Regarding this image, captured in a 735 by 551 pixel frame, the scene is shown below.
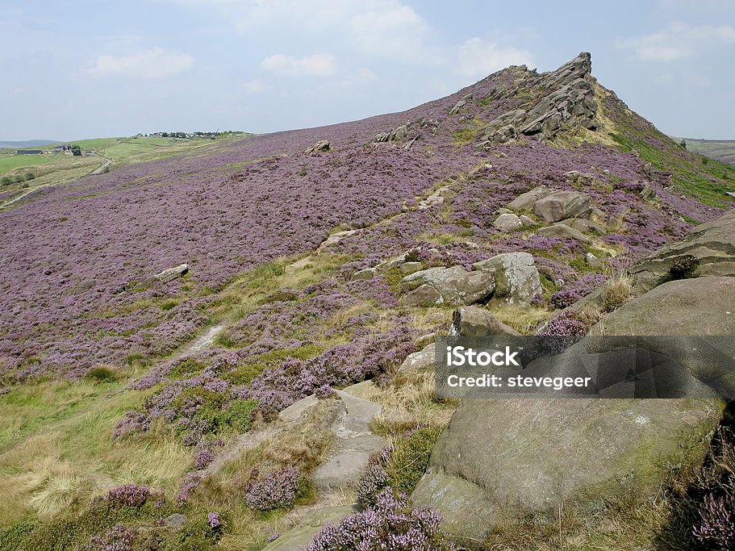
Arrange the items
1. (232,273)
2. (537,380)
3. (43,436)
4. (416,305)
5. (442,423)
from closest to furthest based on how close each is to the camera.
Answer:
(537,380) < (442,423) < (43,436) < (416,305) < (232,273)

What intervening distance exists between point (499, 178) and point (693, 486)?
123 ft

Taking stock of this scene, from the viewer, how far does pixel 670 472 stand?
14.1 feet

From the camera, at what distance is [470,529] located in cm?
451

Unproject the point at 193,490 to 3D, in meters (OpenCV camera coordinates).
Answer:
(-3.65, 4.48, 7.90)

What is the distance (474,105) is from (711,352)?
75353 millimetres

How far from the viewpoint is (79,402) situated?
1327cm

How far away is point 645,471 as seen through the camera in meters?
4.34

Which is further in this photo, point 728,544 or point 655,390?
point 655,390

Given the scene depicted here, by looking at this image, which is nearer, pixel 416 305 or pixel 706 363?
pixel 706 363

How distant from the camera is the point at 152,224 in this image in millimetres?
37293

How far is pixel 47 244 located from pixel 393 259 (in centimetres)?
3566

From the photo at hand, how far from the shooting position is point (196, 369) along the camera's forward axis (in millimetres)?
14047

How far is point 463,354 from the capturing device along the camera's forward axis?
32.5 feet

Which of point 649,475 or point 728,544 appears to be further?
point 649,475

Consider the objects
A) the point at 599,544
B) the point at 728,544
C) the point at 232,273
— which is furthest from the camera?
the point at 232,273

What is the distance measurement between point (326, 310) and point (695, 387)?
13.8m

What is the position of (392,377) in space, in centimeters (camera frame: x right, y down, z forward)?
(68, 281, 1064)

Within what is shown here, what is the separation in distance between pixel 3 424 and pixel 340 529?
1367cm

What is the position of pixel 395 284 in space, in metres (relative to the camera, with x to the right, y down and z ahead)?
(1.33, 0.42, 18.45)

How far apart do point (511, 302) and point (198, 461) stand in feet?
39.0

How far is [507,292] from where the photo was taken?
15.3m

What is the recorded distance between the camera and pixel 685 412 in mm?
4648
